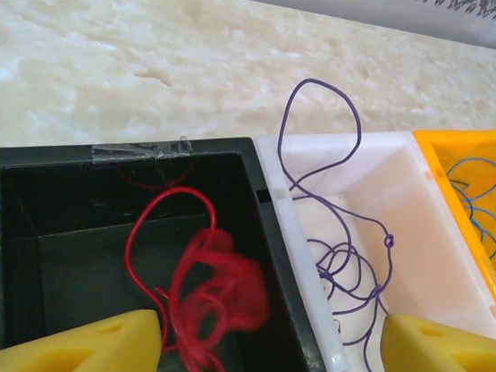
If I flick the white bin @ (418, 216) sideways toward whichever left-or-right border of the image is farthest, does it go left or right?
left
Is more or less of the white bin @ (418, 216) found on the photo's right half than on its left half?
more
